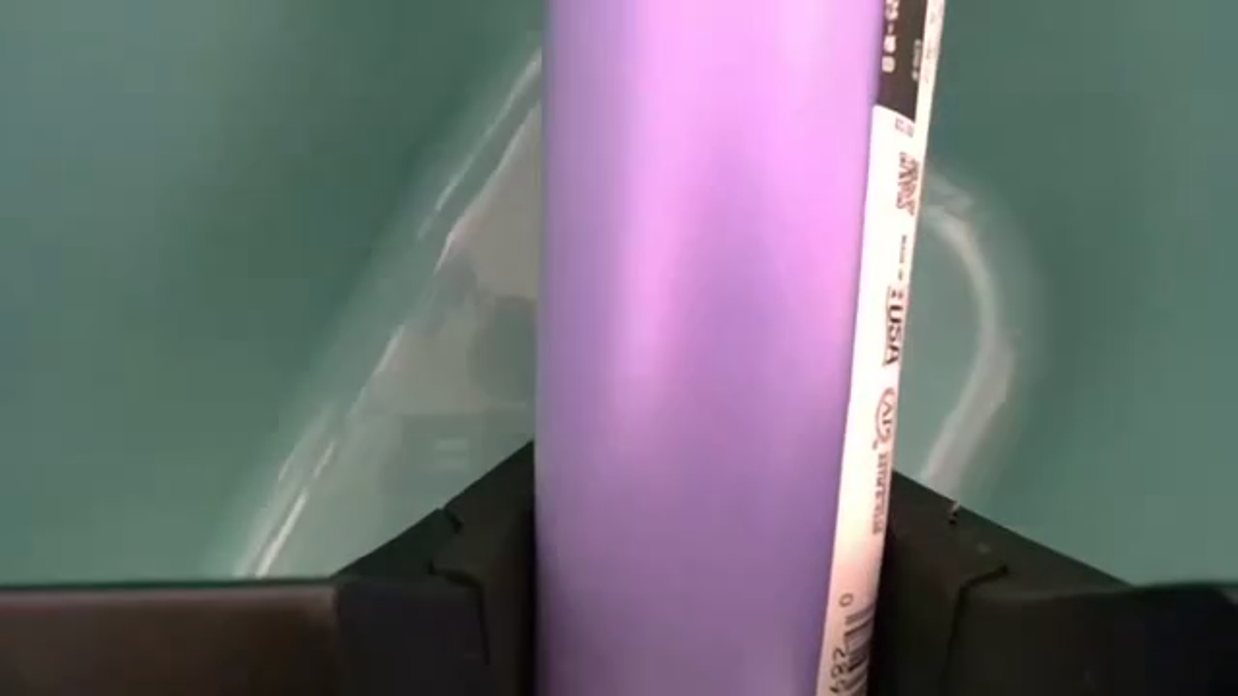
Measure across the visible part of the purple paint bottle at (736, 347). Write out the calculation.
Actual size ≈ 4.0 cm
Opposite edges: (538, 343), (901, 351)
Apparent size = √((901 - 538)² + (351 - 343)²) = 363 px
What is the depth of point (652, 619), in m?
0.07
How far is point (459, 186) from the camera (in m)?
0.15
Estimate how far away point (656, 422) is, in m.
0.06
